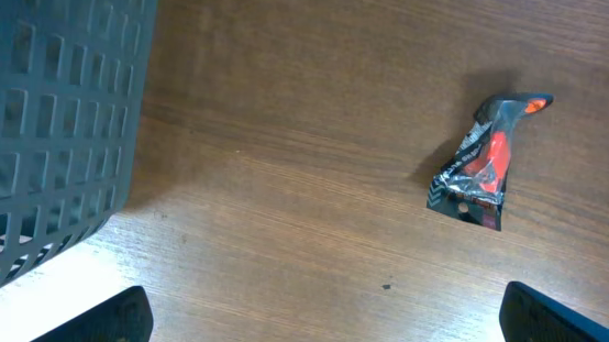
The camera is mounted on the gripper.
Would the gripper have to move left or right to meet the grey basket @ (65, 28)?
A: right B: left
B
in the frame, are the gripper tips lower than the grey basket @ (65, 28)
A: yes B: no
A
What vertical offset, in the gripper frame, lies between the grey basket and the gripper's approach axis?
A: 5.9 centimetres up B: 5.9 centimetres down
A
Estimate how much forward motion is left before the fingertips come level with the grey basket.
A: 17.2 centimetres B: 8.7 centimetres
A
